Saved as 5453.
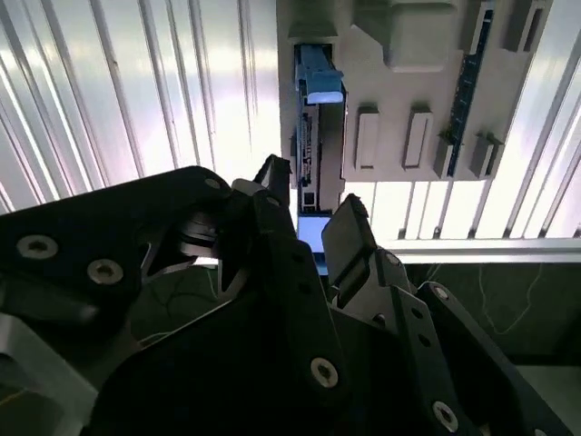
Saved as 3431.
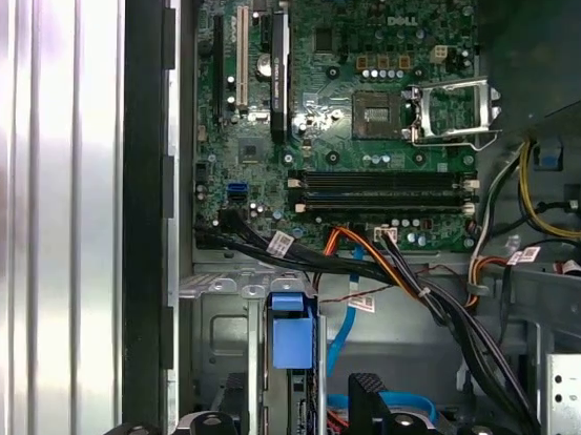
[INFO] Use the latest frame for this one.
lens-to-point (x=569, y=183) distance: 0.383 m
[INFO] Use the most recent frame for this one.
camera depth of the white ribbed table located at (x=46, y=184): 0.377 m
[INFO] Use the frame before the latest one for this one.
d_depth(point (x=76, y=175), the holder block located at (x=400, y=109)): 0.055 m
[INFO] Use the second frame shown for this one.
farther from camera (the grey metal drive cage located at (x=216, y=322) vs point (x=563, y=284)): The grey metal drive cage located at (x=216, y=322)
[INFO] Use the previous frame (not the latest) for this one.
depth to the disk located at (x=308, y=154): 0.191 m
